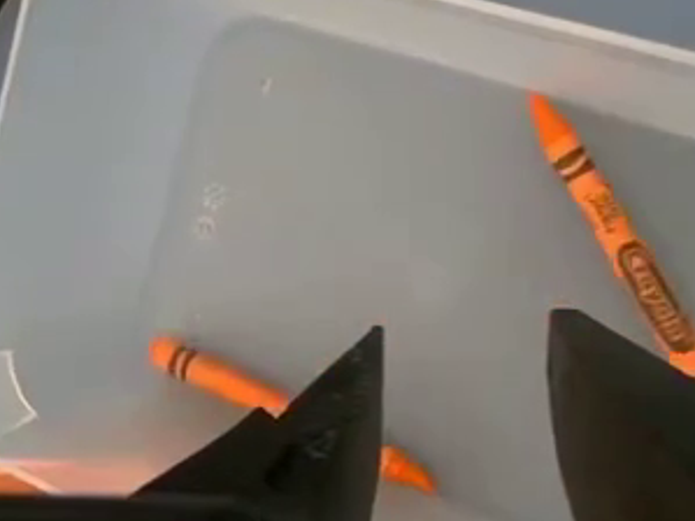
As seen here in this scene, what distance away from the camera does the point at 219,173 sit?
0.23 meters

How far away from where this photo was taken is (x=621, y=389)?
3.14 inches

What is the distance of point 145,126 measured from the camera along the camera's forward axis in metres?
0.21

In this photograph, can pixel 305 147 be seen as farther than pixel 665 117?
Yes

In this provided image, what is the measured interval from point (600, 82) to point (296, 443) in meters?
0.14

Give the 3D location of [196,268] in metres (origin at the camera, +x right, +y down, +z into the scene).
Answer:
(-0.045, 0.002, 0.231)

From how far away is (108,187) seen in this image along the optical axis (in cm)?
20.4

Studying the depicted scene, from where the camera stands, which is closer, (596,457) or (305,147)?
(596,457)

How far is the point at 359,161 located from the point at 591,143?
63 mm

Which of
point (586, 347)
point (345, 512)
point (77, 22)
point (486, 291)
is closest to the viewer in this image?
point (345, 512)

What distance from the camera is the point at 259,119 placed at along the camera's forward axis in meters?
0.22

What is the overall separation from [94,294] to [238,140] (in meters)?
0.06

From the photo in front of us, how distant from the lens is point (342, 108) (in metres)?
0.21

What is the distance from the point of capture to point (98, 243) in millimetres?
208

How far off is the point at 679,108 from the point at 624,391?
0.399 ft

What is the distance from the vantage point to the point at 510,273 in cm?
19.7

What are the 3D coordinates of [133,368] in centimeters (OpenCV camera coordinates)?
(-6.4, 3.2, 23.3)

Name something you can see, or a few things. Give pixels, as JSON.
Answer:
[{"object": "clear tray", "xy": [96, 140]}]
